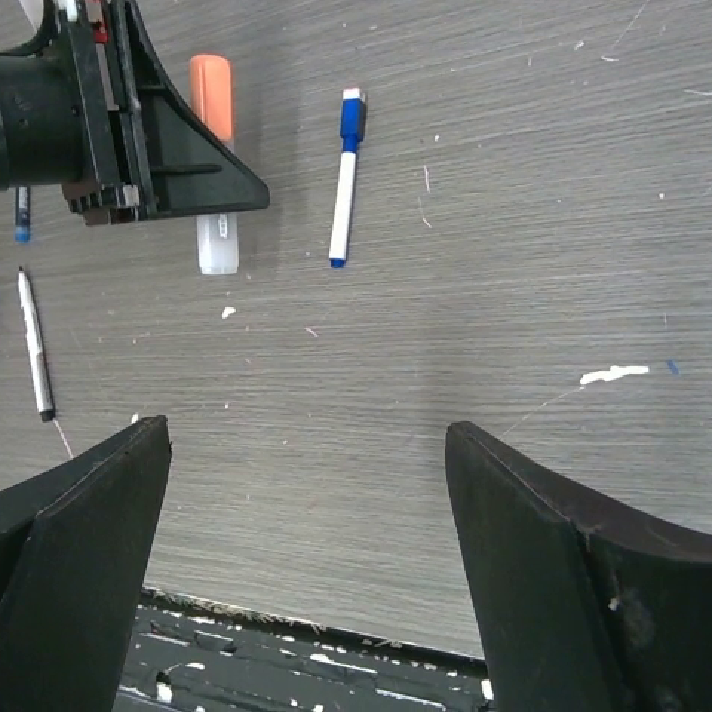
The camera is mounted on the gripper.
**Question:** After going 100mm forward, am I still short of the orange-ended pen near (211,73)? Yes or no?
**Answer:** yes

**Question:** How far laterally do the gripper fingers have to travel to be aligned with the blue-ended pen near (353,100), in millimeters?
**Answer:** About 26mm to the right, I think.

**Question:** left or right for the orange-ended pen near (211,73)
**Answer:** Left, no doubt.

**Question:** From where this photo was taken, how far away is the blue-ended pen near (353,100), in millimeters?
**Answer:** Estimated at 352mm.

